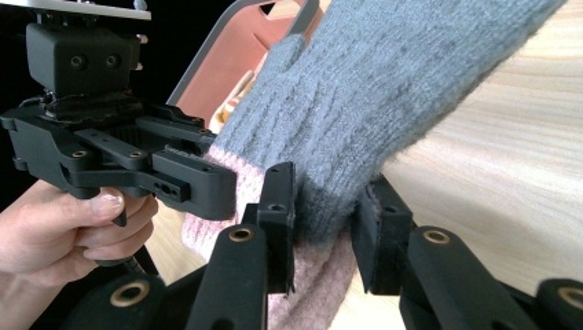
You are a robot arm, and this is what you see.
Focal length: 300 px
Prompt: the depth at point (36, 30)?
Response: About 152 millimetres from the camera.

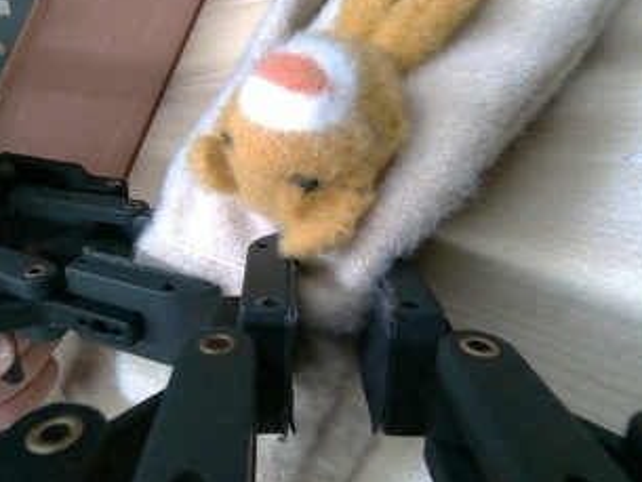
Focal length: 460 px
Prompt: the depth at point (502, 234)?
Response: About 108 millimetres from the camera.

